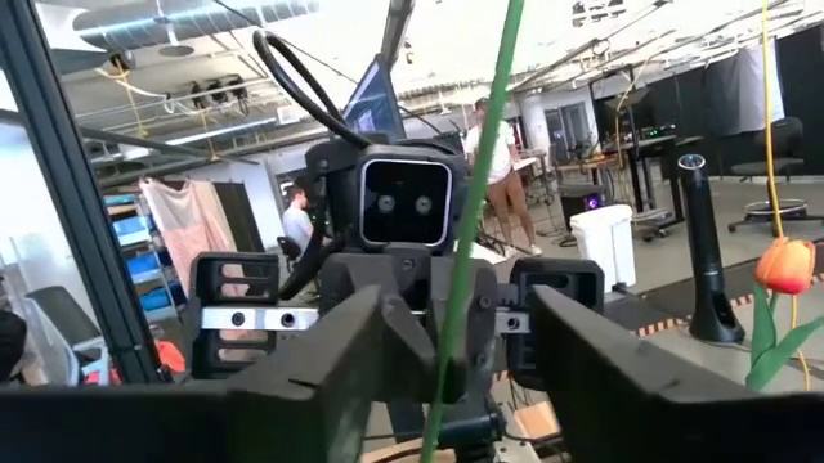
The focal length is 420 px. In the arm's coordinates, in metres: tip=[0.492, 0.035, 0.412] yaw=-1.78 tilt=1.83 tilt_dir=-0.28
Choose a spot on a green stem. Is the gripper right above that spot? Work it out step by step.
Green stem: at (458, 290)
Going straight down, the gripper lands at: (457, 304)
Gap right in the image ≈ 0.002 m
Gap up in the image ≈ 0.002 m
Image right, in the arm's axes = (cos(yaw), sin(yaw)) = (cos(-1.78), sin(-1.78)) = (-0.208, -0.978)
Image up, in the arm's axes = (-sin(yaw), cos(yaw)) = (0.978, -0.208)
Move = gap right * image right + gap up * image up = 0.002 * (-0.208, -0.978) + 0.002 * (0.978, -0.208) = (0.002, -0.002) m
Target = tip + move = (0.492, 0.035) + (0.002, -0.002) = (0.494, 0.033) m
Length of the move = sqrt(0.002^2 + (-0.002)^2) = 0.003 m
Lined up (within 0.02 m)? 0.003 < 0.02, so yes
